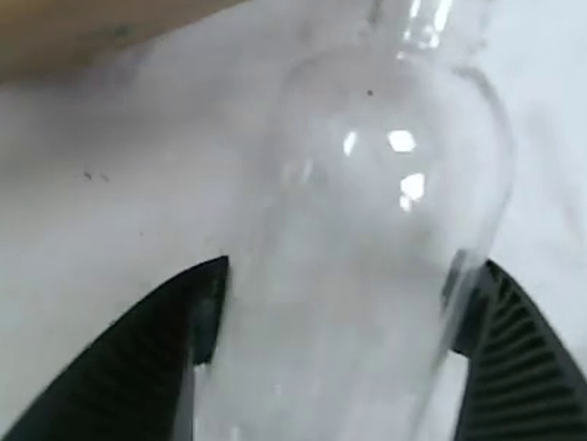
Which of these is closer to the viewer: pixel (559, 47) or pixel (161, 437)?
pixel (161, 437)
whats closer to the camera pixel (0, 271) or pixel (546, 353)
pixel (546, 353)
Looking at this photo, what's the depth of pixel (53, 108) in millimeters? No need to be exact. Just the number.
146
i need the depth for pixel (294, 66)
Answer in millimeters. No need to be exact. Just the number.
137
distance from camera to pixel (97, 241) in millimeters? No need to be exact. Just the number.
151
How long would a straight line from pixel (53, 108) to pixel (161, 437) be in millimeters? No need to be exact. Just the number.
85
